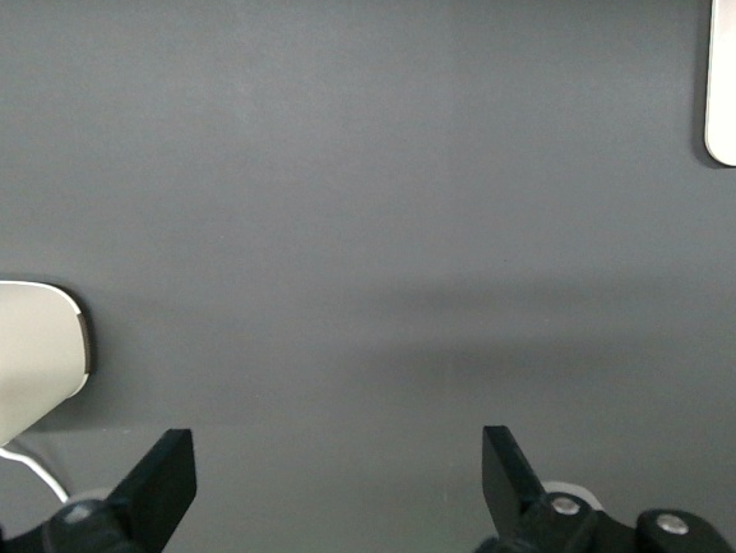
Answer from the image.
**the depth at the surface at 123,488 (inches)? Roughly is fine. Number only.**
5

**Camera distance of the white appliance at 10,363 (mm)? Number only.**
436

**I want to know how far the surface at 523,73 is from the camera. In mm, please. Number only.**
499

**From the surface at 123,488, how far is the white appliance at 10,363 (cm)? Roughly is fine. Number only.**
41

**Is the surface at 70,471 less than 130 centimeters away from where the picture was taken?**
yes

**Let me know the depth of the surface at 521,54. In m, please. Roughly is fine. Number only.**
0.49

